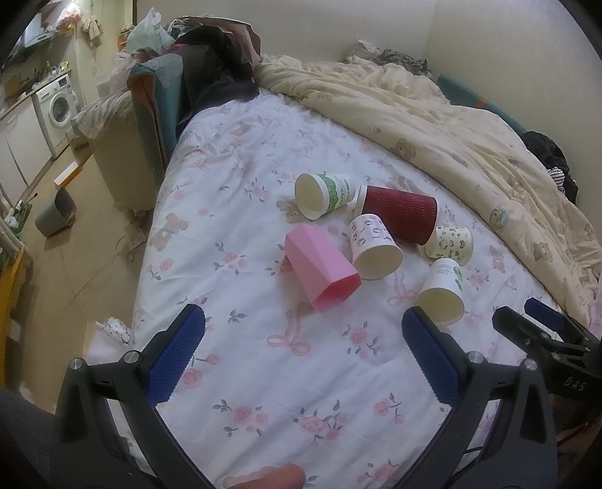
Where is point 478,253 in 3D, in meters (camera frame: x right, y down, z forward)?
(0.347, 0.018, 0.361)

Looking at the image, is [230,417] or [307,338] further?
[307,338]

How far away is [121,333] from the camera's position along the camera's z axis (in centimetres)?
45.2

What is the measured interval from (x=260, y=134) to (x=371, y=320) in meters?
0.446

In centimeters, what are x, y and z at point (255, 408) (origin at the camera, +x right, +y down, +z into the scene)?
(-4.5, 16.2, 18.5)

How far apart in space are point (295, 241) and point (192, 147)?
33.1 centimetres

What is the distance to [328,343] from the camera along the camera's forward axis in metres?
0.250

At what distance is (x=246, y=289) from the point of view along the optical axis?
0.274 m

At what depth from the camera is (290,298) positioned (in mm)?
278

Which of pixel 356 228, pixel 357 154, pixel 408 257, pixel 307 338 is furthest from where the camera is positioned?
pixel 357 154

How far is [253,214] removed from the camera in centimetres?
34.9

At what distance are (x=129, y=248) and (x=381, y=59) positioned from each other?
1794 mm

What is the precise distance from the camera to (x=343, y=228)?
362 millimetres

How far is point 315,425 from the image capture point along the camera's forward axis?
183 millimetres

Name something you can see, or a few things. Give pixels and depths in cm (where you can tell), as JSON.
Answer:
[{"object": "flowered bed sheet", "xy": [264, 376], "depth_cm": 21.1}, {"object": "washing machine", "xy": [59, 108]}]

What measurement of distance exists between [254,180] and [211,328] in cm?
26.1

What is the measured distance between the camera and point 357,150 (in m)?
0.530

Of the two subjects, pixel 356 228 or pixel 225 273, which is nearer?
pixel 225 273
